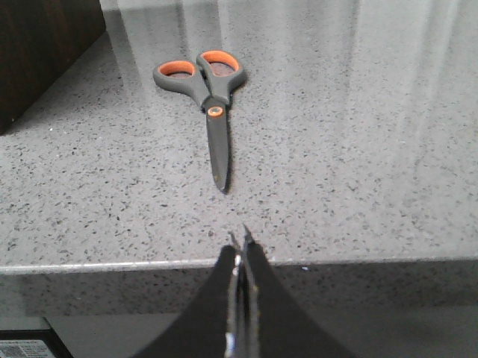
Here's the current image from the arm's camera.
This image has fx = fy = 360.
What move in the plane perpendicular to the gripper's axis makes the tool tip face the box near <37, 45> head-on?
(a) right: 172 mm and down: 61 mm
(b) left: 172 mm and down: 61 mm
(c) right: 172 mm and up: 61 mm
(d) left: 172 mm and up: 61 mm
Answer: d
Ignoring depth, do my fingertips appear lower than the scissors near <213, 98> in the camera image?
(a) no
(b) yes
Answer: b
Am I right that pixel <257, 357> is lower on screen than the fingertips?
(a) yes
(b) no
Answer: a
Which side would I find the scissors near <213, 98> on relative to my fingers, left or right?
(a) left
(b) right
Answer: a
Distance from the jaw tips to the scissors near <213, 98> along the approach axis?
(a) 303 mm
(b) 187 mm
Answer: b
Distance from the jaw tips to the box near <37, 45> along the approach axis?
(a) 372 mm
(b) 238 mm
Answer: b
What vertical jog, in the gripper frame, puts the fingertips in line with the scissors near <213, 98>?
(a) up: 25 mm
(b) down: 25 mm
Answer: a
